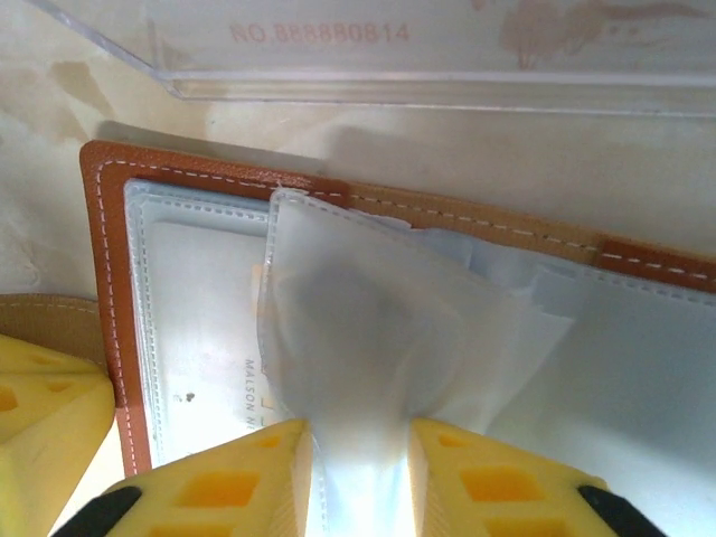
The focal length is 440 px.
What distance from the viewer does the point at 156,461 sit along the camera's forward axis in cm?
12.4

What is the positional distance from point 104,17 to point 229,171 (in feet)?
0.122

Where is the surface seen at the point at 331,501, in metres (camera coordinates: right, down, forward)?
(-0.006, 0.054, 0.103)

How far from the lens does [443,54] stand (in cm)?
7.2

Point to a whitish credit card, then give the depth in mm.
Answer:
(212,312), 99 mm

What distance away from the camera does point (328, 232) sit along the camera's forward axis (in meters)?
0.082

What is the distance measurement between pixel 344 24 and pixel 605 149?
0.158ft

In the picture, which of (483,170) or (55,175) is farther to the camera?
(55,175)

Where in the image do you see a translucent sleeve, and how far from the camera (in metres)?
[370,301], 0.085 metres

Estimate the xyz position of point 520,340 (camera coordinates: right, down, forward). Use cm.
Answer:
(3.1, 1.3, 8.2)

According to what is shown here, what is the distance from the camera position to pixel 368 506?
0.100 meters

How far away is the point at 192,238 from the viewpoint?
0.094m

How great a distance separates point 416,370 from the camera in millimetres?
86

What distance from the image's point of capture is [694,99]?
0.066 metres

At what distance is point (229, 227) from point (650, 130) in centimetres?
7.7

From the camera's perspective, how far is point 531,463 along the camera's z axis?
70 millimetres

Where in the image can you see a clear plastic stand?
(448, 45)

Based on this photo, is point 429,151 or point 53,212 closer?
point 429,151

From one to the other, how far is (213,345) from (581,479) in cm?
7.8
